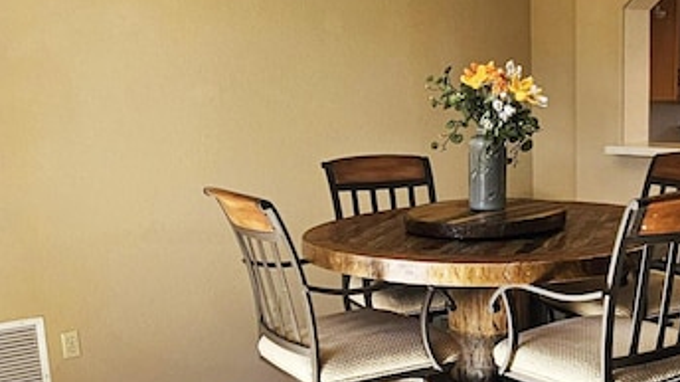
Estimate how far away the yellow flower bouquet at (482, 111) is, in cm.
242.0
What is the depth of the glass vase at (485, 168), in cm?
258.0
